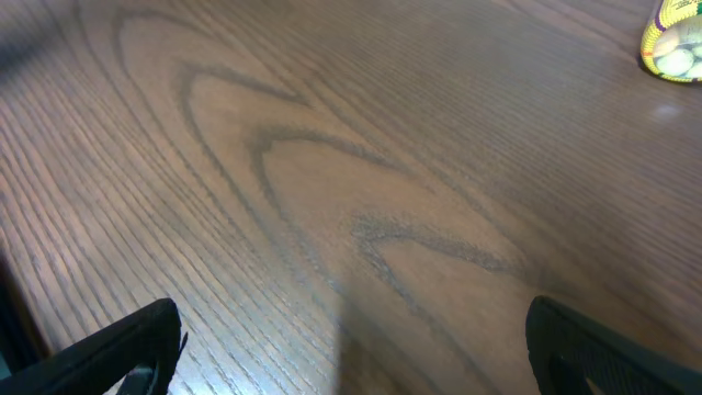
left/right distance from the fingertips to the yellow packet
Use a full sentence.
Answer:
For the fingers to line up with the yellow packet, the hand should shift 20.3 centimeters to the right.
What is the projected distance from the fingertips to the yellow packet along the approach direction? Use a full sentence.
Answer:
Along the tool axis, the yellow packet sits beyond the tool tip by 17.2 centimeters.
